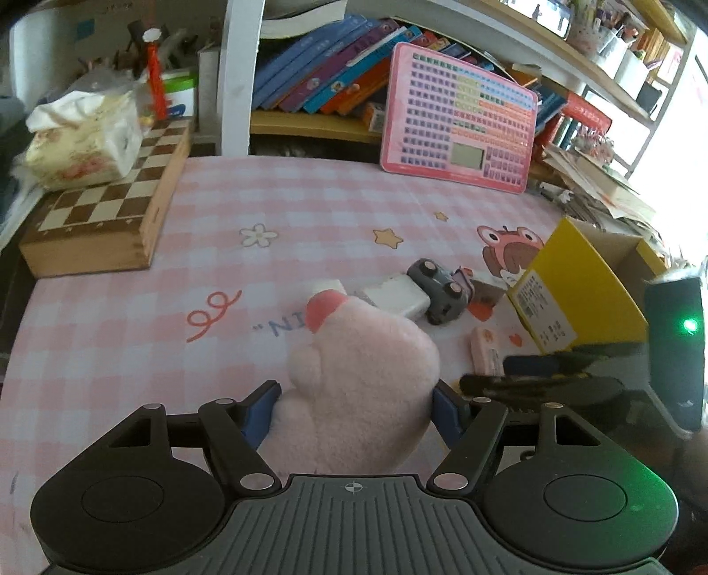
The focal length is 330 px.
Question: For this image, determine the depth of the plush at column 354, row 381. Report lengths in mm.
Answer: 123 millimetres

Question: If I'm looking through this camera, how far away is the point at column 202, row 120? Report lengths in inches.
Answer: 16.7 inches

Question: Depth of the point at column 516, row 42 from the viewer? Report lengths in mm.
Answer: 521 millimetres

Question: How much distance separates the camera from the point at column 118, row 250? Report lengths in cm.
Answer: 23.5 centimetres

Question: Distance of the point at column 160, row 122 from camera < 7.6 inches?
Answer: no

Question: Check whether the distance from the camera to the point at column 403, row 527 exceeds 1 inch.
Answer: yes

